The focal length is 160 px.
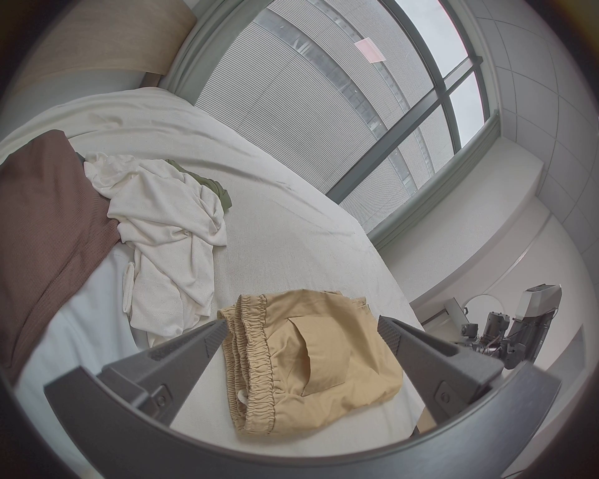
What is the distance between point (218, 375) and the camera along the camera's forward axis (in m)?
0.137

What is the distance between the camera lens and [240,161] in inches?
21.48

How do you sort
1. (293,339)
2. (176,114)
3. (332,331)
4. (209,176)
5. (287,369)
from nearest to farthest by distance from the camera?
(287,369) → (293,339) → (332,331) → (209,176) → (176,114)

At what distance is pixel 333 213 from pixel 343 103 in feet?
2.833

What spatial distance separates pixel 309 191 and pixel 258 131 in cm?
56.7

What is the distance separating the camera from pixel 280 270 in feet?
1.088

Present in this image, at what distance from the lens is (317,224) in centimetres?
65.2

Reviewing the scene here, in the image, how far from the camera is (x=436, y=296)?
1.791 meters

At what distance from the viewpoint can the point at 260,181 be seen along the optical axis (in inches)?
21.62

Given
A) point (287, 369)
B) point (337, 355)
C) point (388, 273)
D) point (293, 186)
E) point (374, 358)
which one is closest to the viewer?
point (287, 369)

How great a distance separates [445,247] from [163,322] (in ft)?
7.385

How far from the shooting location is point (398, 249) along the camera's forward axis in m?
1.845

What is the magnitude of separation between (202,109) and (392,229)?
6.874 ft

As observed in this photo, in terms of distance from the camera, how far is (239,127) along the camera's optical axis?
91.8 centimetres

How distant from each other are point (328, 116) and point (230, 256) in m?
1.263

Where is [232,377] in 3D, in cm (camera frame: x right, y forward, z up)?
(-7.5, 13.9, -15.3)

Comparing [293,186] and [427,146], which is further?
[427,146]

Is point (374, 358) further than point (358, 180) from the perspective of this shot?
No

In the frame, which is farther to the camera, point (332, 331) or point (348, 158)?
point (348, 158)

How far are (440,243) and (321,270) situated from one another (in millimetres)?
1904

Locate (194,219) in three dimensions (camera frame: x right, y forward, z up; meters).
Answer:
(-0.145, 0.199, 0.029)

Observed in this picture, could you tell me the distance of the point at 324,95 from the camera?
0.904 metres

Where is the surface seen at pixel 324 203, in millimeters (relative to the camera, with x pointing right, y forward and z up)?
(164, 1049, 242)
